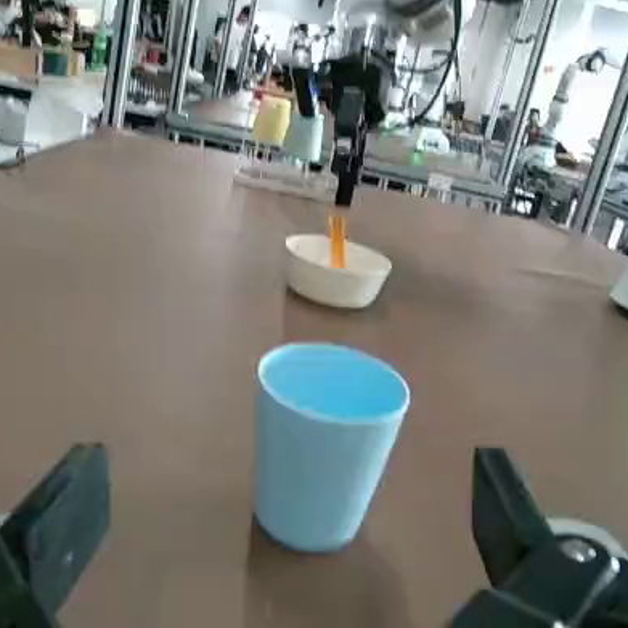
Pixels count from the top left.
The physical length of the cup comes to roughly 10.5 cm.
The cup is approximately 6.8 cm in width.
